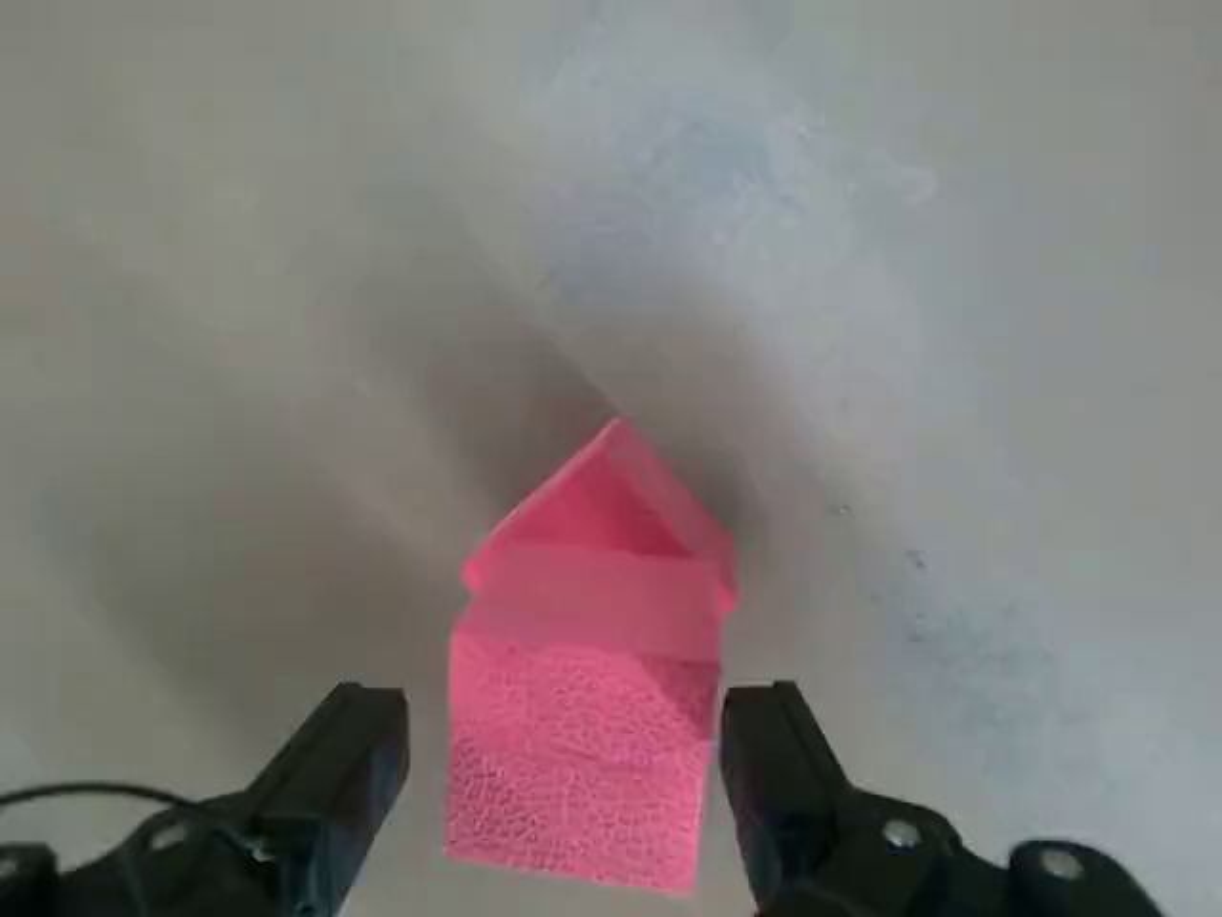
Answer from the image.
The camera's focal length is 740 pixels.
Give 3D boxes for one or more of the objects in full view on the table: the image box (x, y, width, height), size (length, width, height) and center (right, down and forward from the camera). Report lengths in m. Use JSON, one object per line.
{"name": "pink foam block", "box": [447, 422, 286, 470], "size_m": [0.079, 0.074, 0.125], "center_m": [-0.002, 0.048, 0.217]}

